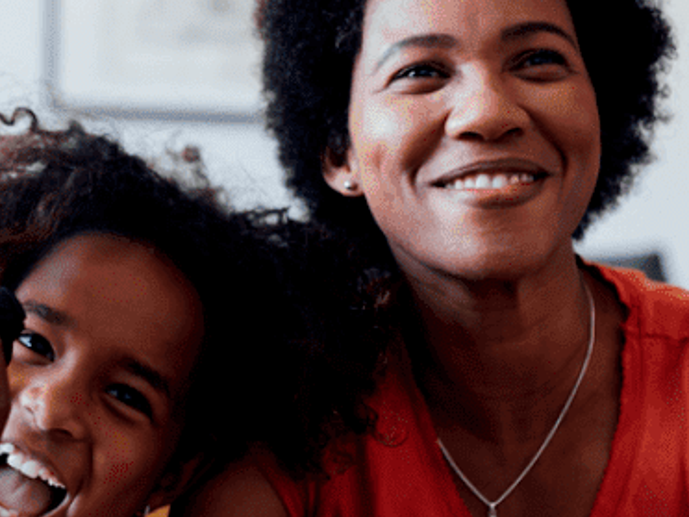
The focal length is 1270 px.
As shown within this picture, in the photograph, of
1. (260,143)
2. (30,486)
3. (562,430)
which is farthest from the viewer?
(260,143)

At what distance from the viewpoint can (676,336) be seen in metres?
1.10

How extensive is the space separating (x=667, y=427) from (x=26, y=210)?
1.76 feet

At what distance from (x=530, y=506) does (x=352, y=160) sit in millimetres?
328

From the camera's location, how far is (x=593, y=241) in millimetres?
3266

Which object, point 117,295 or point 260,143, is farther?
point 260,143

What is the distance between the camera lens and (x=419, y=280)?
1066mm

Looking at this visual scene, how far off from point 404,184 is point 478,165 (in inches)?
2.5

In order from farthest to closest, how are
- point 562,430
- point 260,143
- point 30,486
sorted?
point 260,143
point 562,430
point 30,486

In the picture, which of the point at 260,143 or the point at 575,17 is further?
the point at 260,143

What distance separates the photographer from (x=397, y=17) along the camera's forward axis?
3.41 ft

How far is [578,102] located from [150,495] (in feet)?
1.47

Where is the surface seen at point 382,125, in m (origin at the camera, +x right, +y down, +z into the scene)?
(0.03, -0.10, 1.01)

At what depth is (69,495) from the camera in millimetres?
893

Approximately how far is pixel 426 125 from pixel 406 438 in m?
0.25

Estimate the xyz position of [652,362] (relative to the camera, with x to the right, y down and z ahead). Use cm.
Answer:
(24, 8, 108)

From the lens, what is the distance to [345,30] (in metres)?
1.11

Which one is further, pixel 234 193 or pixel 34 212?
pixel 234 193

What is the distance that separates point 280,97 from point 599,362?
1.21 feet

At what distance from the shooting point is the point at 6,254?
1.01 m

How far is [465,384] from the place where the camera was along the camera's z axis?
1089mm

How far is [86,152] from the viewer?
3.60 feet

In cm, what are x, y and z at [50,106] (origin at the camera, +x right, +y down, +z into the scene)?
(-28, -15, 121)
